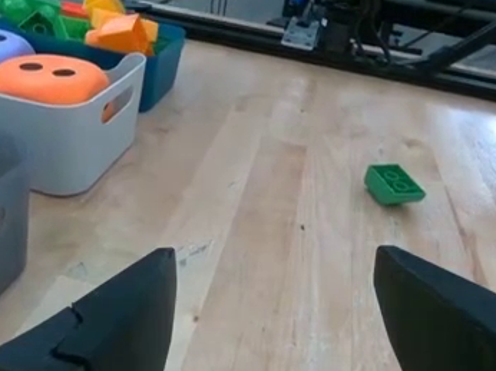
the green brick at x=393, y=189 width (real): 4.6 cm
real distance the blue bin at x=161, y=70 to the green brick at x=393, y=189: 26.7 cm
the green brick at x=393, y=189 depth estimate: 41.2 cm
